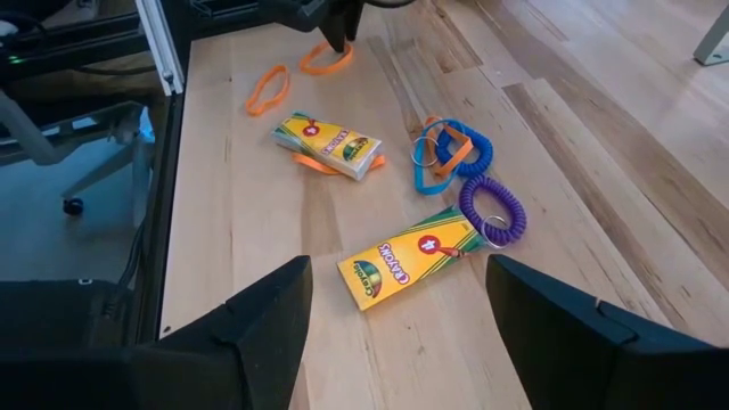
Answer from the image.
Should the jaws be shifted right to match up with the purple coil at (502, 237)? yep
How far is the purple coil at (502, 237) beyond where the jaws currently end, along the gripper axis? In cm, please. 13.7
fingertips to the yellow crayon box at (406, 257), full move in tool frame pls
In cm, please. right: 1.2 / down: 6.5 / forward: 12.4
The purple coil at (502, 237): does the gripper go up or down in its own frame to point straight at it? down
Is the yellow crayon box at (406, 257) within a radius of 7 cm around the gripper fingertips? nope
